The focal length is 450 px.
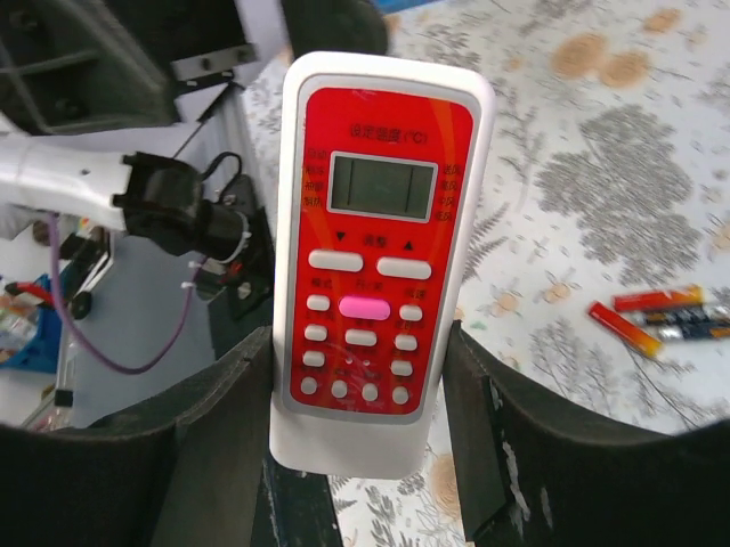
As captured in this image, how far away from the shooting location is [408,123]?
10.9 cm

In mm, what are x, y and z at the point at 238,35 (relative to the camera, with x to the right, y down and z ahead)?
(-65, -125, 230)

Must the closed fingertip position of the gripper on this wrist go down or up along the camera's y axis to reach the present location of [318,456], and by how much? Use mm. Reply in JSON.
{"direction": "down", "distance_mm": 39}

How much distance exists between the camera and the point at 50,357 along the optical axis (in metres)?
1.944

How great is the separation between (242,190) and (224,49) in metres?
0.366

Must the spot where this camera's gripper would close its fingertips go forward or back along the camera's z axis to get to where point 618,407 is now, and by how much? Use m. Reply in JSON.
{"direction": "forward", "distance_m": 0.104}

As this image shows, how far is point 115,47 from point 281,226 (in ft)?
0.249

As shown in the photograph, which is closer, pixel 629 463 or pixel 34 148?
pixel 629 463

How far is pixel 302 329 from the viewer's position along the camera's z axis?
0.424 ft

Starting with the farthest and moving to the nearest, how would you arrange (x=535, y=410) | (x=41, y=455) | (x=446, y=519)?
(x=446, y=519) → (x=535, y=410) → (x=41, y=455)

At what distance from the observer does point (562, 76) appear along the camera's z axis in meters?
0.341

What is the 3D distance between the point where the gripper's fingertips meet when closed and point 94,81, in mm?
125

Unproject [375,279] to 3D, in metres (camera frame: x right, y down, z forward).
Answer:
(0.003, 0.000, 0.123)

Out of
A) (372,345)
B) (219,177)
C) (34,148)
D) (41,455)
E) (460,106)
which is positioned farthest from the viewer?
(219,177)

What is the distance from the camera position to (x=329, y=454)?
144 millimetres

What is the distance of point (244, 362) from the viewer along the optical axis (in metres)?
0.108

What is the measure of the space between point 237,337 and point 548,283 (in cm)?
33.7

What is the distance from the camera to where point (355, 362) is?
0.132m

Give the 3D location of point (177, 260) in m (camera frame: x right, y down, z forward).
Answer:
(-0.274, -0.026, 0.651)

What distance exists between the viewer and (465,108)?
4.23 inches

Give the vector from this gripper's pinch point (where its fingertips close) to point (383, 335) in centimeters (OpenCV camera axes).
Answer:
(0.7, -0.3, -2.0)

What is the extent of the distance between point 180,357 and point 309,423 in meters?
0.477

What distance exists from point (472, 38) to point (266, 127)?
0.304m

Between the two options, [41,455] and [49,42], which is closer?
[41,455]

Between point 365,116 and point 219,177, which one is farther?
point 219,177

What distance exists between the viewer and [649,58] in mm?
303

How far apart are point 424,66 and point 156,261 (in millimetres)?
675
